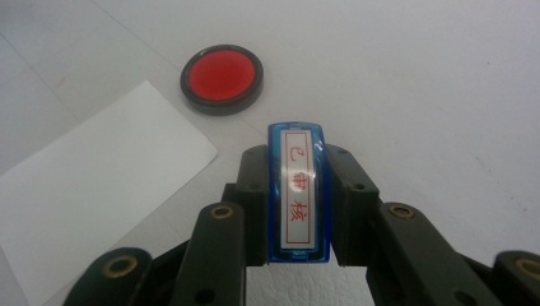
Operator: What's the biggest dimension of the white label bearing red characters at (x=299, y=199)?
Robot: Roughly 4.0 centimetres
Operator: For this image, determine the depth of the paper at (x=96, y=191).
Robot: Roughly 20.0 centimetres
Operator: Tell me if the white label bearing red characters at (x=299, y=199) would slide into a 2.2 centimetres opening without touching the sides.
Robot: Yes
